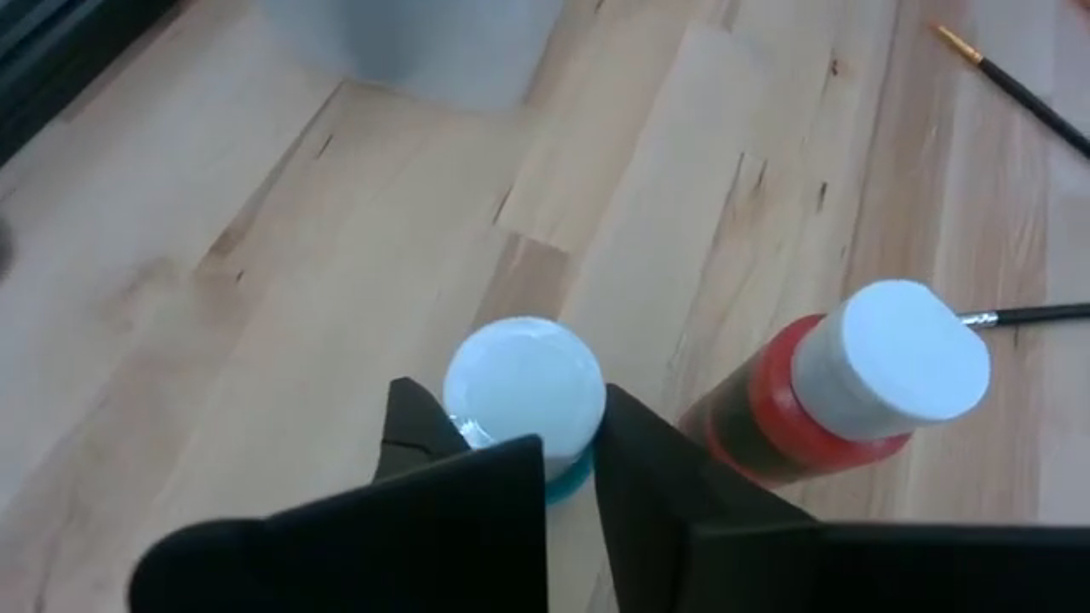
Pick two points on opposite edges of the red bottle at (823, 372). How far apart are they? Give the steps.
Physical size ≈ 3.3 cm
Endpoints: (795, 321), (874, 462)
Size in pixels = √((874 - 795)² + (462 - 321)²) = 162 px
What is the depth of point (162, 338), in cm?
19.0
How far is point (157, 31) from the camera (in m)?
0.248
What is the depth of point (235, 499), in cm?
17.1
